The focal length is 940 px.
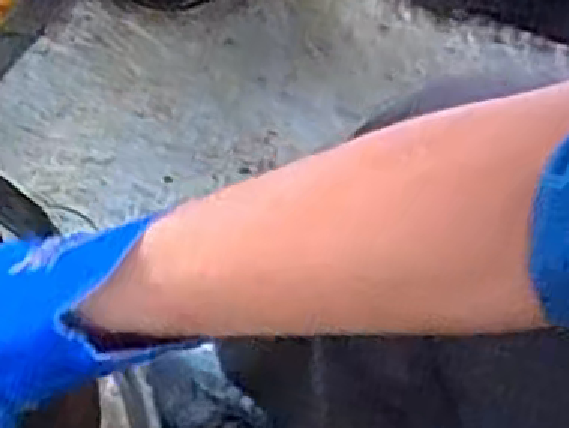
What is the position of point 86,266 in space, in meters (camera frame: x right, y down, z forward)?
(-0.085, 0.023, 0.396)

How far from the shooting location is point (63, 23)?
48.30 inches

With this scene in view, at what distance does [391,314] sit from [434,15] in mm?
1069

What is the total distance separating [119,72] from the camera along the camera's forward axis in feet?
3.940

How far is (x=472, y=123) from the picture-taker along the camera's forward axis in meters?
0.369

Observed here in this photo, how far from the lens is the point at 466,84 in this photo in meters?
1.316

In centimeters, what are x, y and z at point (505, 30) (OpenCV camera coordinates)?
(30.5, -25.9, 136.8)

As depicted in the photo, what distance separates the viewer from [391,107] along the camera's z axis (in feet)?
4.201

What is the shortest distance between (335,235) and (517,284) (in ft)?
0.232

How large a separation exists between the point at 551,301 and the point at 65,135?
0.819 meters

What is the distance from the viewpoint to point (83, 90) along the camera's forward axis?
1.156m

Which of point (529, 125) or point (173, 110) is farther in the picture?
point (173, 110)

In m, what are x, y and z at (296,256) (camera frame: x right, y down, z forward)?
(0.004, 0.017, 0.382)

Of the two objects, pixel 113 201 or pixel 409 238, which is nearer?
pixel 409 238

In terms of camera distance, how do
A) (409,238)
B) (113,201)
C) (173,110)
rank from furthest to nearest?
(173,110) → (113,201) → (409,238)

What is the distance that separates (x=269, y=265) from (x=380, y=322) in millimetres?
53

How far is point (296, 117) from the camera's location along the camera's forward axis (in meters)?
1.231

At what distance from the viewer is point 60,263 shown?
0.402 meters

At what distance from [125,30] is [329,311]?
3.054 feet

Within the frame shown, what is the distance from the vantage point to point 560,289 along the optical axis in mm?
376

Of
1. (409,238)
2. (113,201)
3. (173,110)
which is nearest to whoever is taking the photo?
(409,238)

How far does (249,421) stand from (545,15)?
79.8 centimetres

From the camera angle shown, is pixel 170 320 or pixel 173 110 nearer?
pixel 170 320
